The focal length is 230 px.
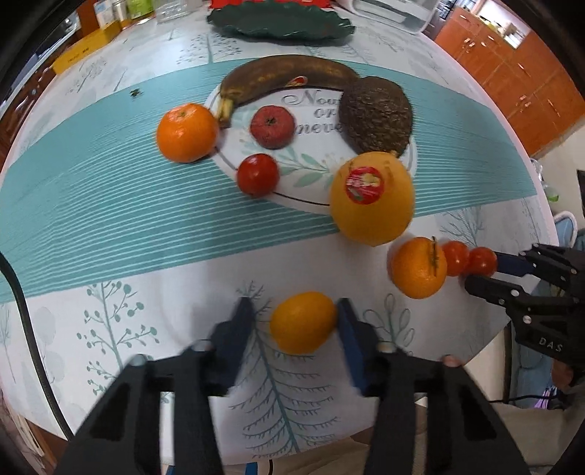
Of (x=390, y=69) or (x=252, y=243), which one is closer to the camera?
(x=252, y=243)

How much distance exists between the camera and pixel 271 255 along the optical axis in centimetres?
13.7

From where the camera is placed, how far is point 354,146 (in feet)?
0.529

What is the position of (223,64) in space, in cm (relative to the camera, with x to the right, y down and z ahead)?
(-7.6, -20.8, 18.3)

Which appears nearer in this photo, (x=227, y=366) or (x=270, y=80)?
(x=227, y=366)

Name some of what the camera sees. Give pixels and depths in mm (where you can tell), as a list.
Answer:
- red lychee-like fruit (272, 126): 135 mm
- sticker (372, 197): 104 mm
- brown banana (285, 78): 158 mm
- mandarin (186, 132): 117 mm
- white plate (311, 171): 157 mm
- green dish (281, 23)

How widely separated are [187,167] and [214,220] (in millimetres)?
50

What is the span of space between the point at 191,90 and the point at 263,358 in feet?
0.793

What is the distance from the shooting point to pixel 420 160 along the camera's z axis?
180 mm

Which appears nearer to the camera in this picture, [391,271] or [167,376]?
[167,376]

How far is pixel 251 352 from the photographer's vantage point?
0.121 metres

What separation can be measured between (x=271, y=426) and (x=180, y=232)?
0.454ft

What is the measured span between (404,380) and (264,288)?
0.307ft

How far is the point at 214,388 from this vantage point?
0.064 meters

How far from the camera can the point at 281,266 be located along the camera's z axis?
136 mm

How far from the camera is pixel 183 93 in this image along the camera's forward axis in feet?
0.540

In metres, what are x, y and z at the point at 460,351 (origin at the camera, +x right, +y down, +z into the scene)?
(0.145, 0.090, 0.137)

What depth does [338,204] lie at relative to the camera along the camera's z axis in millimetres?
117
